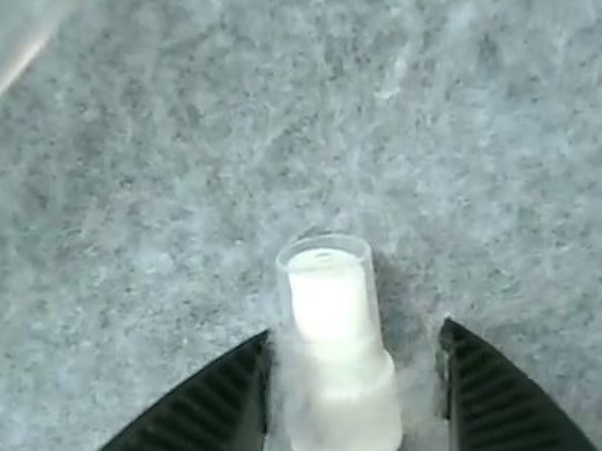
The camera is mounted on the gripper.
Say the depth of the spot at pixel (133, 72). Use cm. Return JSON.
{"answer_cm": 11.4}
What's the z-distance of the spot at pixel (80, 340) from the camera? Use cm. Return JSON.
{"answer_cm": 13.8}
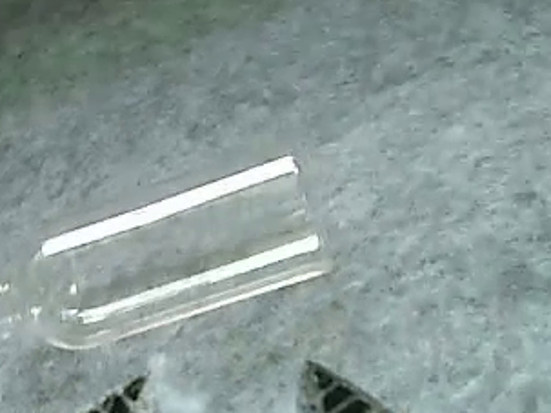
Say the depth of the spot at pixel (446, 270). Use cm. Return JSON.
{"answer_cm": 24.7}
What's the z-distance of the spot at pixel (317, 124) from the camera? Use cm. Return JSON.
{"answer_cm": 29.4}
